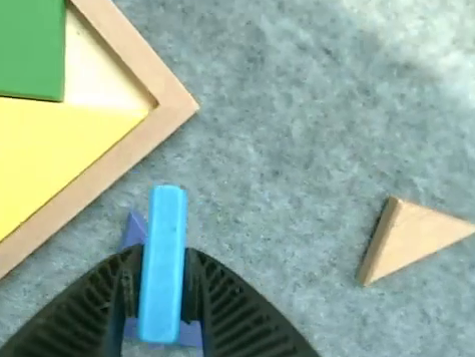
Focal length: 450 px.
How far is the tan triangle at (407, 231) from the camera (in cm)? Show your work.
True size ~ 2.5 cm
Opposite edges: (391, 197), (421, 259)
Size in pixels = sqrt((421 - 391)**2 + (259 - 197)**2) = 69 px
Distance = focal length * true size / size in pixels = 450 * 2.5 / 69 = 16.3 cm
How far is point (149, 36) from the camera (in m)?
0.157
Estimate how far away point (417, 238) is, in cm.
16.5
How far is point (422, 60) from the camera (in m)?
0.161
